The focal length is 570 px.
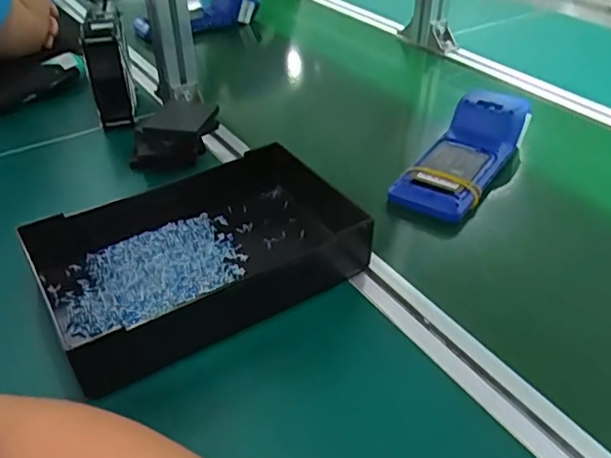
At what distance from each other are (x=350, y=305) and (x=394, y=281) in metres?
0.068

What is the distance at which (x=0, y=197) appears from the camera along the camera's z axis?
2.147 ft

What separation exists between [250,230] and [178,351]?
0.500 feet

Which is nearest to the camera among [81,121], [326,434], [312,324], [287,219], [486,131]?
[326,434]

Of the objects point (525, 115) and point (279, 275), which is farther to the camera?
point (525, 115)

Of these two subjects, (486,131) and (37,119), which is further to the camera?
(37,119)

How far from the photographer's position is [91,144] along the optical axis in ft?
2.337

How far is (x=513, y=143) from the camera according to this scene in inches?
26.09

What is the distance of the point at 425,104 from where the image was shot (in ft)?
3.455

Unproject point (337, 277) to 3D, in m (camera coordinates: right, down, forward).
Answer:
(0.028, 0.041, 0.487)

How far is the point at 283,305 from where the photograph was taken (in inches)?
18.30

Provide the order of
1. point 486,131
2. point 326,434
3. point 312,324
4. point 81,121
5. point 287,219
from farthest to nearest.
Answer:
point 81,121 > point 486,131 > point 287,219 > point 312,324 > point 326,434

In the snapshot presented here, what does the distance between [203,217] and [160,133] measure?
0.130 m

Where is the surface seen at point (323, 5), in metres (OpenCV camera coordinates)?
(0.058, -0.733, 1.882)

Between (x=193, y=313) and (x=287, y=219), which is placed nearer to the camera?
(x=193, y=313)

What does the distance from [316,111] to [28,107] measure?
64.3 centimetres

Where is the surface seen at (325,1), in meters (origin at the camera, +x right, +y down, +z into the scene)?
(0.065, -0.753, 1.901)

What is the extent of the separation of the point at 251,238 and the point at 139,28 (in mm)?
562

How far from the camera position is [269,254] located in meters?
0.520

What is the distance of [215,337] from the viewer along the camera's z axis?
1.460 ft

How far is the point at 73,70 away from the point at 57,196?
0.244 meters

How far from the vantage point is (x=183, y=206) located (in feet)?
1.810

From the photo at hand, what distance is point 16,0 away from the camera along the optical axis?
0.765m
